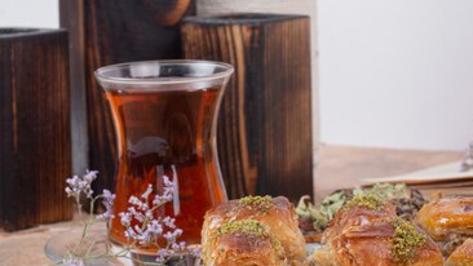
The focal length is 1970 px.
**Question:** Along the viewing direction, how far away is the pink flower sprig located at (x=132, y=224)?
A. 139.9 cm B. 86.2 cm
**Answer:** B

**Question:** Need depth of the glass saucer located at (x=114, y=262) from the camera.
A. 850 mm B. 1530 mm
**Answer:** A

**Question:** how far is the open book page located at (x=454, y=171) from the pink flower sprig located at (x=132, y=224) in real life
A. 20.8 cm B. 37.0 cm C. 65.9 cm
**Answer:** A

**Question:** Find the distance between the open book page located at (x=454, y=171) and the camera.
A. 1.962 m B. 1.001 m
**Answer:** B

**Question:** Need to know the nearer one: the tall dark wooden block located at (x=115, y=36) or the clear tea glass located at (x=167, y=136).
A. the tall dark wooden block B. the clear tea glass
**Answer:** B

